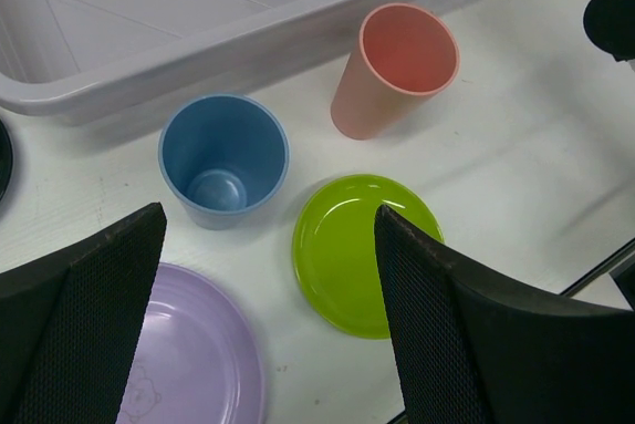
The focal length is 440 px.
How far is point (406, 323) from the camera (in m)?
0.11
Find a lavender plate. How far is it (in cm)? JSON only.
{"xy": [197, 373], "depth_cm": 35.3}
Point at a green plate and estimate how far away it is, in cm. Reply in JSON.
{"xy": [334, 241], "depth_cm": 41.3}
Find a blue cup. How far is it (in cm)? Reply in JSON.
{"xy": [224, 147], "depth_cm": 37.7}
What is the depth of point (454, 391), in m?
0.08
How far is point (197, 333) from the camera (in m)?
0.36
